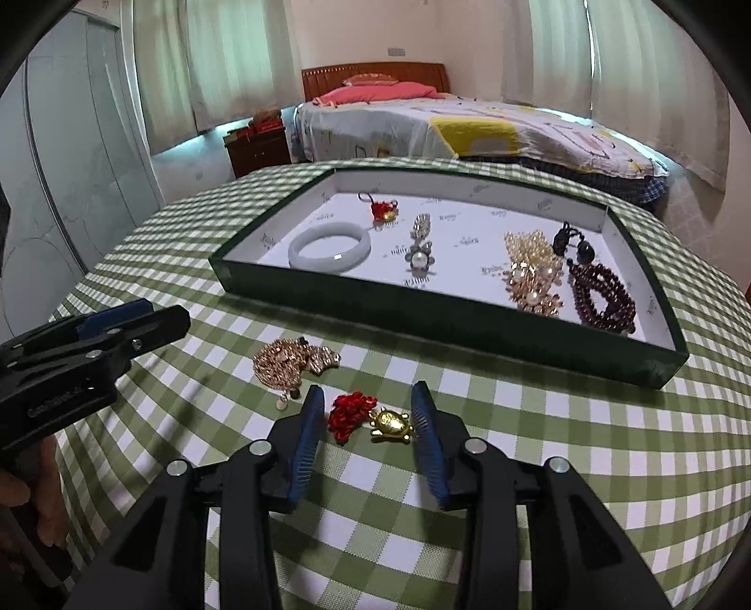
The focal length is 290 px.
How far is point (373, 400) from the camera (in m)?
0.131
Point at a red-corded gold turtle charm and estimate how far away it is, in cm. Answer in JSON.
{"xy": [387, 424], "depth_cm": 12.2}
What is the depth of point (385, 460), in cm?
11.6
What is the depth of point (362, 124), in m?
0.729
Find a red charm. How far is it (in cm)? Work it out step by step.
Pixel: (350, 409)
Opposite edges: (330, 431), (364, 395)
Size in the image = sqrt((364 - 330)**2 + (431 - 395)**2) = 50 px
Real size ~ 2.3 cm
Depth = focal length * real size / size in the image = 290 * 2.3 / 50 = 13.3 cm
